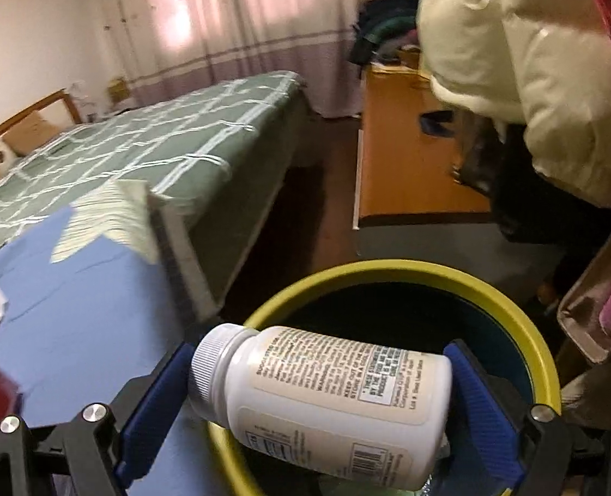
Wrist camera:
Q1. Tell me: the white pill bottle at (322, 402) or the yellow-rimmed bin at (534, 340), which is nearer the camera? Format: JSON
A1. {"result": "white pill bottle"}

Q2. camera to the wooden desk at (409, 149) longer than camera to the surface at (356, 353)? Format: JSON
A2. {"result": true}

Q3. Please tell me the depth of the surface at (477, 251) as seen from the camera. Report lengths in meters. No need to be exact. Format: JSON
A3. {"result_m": 0.56}

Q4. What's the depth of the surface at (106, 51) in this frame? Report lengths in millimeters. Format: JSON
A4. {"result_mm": 2579}

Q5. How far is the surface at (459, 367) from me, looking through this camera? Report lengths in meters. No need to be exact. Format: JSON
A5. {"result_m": 0.09}

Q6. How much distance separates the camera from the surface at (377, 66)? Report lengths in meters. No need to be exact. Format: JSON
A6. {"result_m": 1.65}

